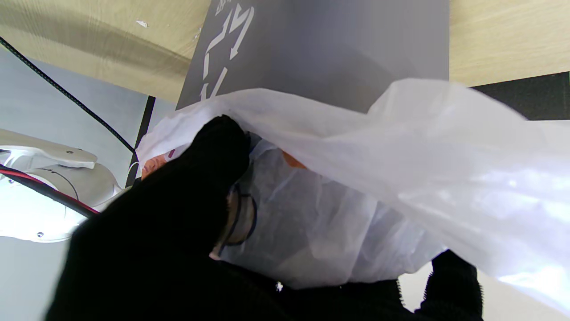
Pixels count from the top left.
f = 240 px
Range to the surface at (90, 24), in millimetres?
382
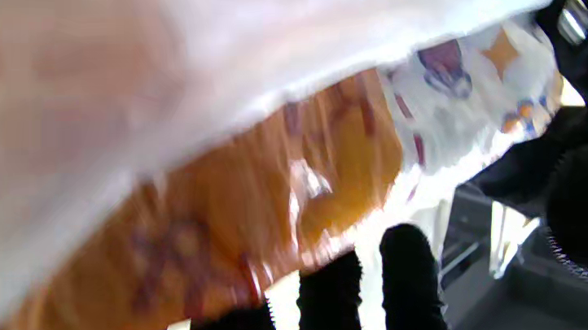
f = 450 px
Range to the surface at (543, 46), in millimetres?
133
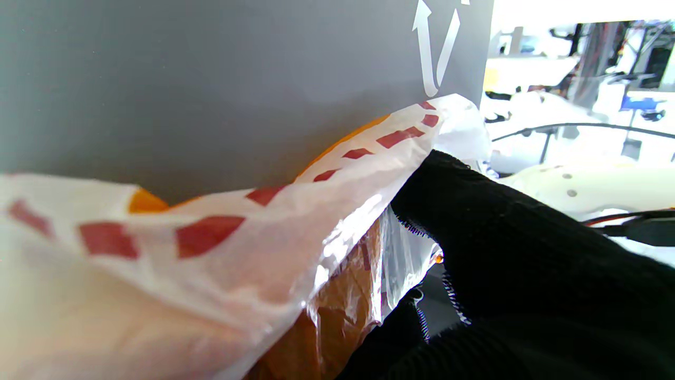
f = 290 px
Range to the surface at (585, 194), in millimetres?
252
